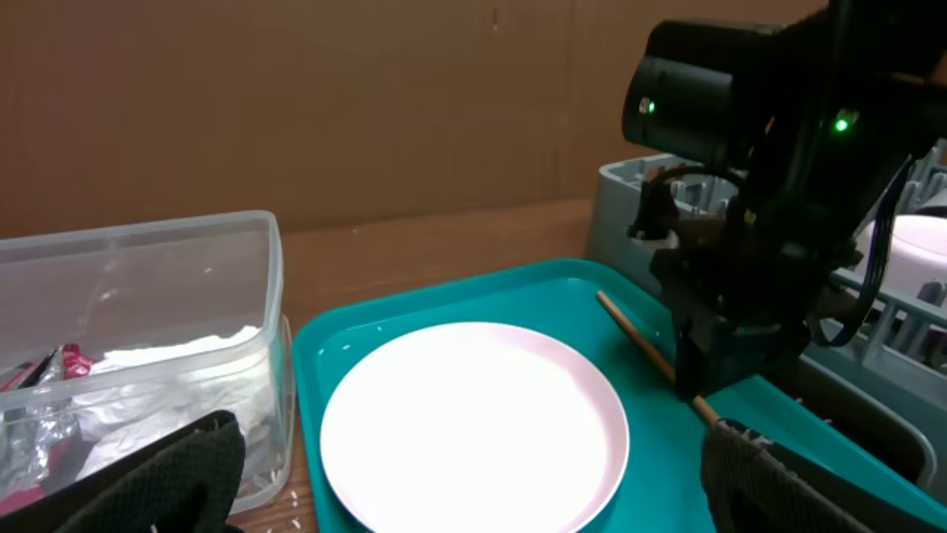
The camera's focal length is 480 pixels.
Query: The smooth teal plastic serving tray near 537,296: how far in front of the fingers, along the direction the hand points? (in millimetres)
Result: roughly 323 mm
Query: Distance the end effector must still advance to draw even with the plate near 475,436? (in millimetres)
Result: roughly 155 mm
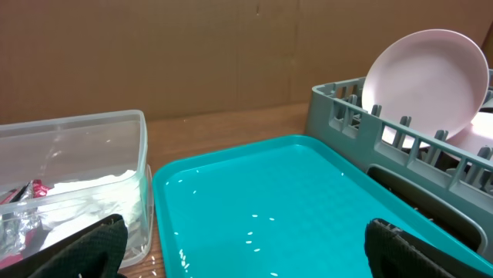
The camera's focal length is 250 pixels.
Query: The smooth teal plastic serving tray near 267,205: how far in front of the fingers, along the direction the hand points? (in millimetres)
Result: roughly 197 mm
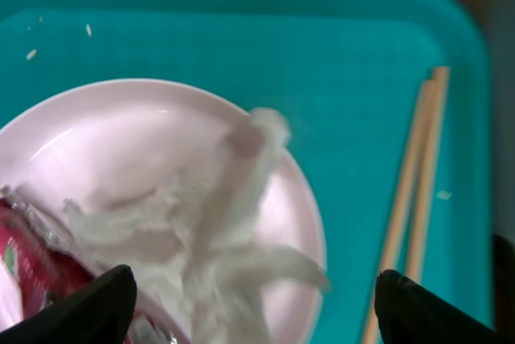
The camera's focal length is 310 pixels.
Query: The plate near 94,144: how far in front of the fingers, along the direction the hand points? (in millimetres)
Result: roughly 79 mm
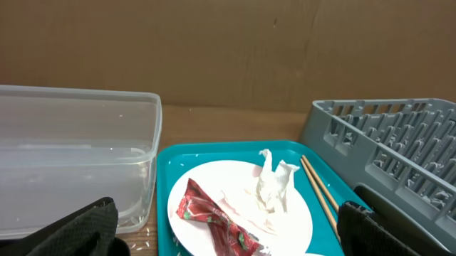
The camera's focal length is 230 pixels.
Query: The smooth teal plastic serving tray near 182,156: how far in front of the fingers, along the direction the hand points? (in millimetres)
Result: roughly 270 mm
